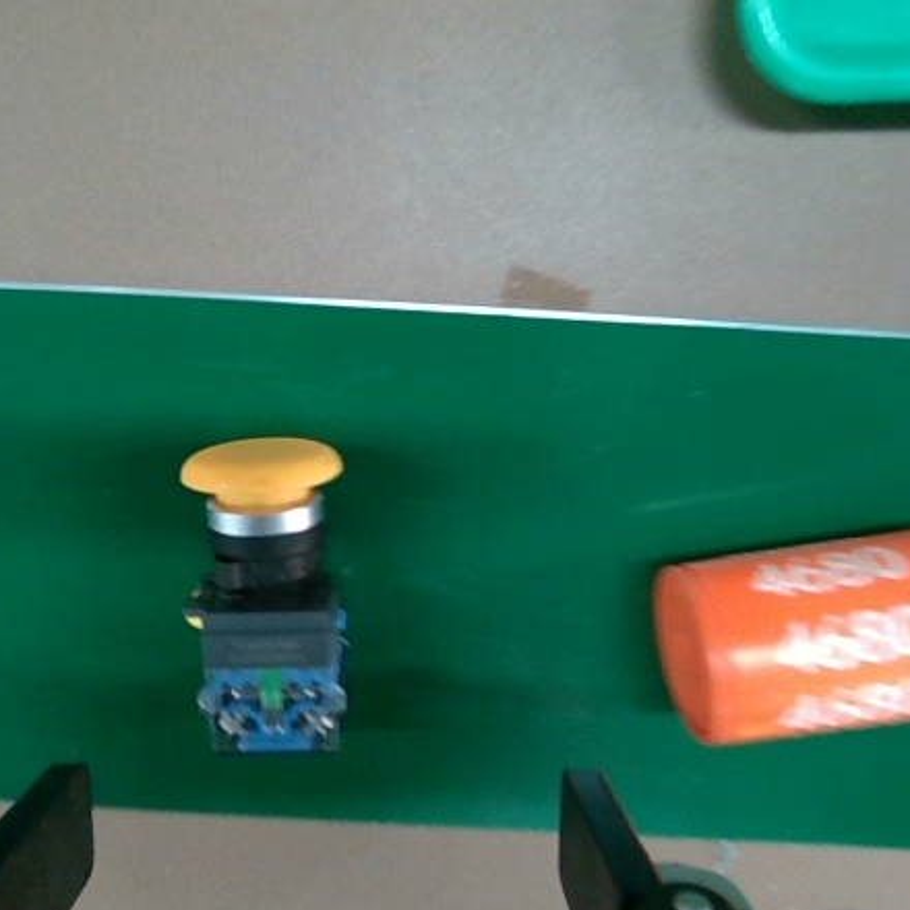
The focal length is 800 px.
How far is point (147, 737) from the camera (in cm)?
22.9
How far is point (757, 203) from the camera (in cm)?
26.2
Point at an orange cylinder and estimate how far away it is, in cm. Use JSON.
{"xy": [853, 627], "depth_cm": 18.9}
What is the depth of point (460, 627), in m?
0.220
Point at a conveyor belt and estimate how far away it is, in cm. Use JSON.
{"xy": [544, 456], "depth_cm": 21.0}
